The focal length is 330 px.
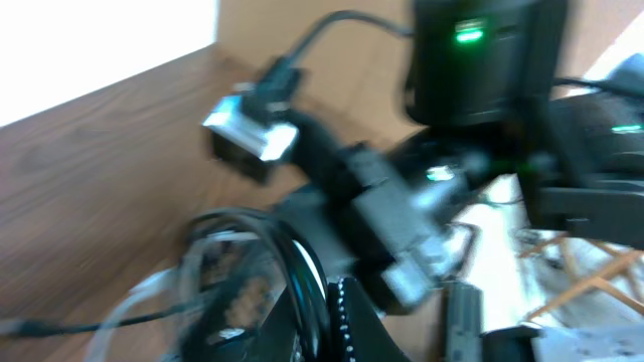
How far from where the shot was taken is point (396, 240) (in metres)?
0.132

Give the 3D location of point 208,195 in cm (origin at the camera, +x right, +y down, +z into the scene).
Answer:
(-18.9, 2.3, 53.3)

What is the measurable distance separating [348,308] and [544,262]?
2.604m

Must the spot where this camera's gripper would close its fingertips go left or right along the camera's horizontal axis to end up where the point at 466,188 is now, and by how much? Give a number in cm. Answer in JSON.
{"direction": "right", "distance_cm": 7.6}

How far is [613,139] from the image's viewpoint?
0.533 ft

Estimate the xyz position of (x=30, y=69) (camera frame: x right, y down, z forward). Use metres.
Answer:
(-0.445, -0.169, 0.491)

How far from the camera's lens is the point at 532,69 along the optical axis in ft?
0.492

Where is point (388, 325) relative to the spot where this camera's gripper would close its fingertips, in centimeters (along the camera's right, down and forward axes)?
(9.7, 18.0, 38.8)

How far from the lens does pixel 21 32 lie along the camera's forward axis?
457mm

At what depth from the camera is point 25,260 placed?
37.7 cm

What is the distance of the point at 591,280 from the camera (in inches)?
67.62

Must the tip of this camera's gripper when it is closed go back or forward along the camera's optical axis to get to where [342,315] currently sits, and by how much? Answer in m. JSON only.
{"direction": "back", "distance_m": 0.023}

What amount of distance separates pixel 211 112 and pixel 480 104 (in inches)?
24.64

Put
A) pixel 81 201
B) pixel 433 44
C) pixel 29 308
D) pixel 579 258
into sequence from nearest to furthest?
pixel 433 44, pixel 29 308, pixel 81 201, pixel 579 258

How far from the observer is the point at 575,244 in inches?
74.89

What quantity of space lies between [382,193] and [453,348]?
17.08 inches

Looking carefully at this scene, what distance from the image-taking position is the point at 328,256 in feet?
0.458

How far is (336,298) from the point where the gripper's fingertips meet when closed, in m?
0.015

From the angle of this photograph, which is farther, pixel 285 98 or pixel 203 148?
pixel 203 148

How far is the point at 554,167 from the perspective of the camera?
161 millimetres

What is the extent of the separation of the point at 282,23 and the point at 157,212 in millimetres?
543

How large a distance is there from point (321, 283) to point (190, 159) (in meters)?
0.549

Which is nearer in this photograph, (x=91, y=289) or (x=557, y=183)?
(x=557, y=183)

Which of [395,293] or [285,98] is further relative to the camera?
[285,98]

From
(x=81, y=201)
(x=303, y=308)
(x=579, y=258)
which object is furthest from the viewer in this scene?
(x=579, y=258)

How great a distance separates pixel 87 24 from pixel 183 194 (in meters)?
0.331

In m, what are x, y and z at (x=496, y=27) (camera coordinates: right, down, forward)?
(0.072, -0.065, 0.136)
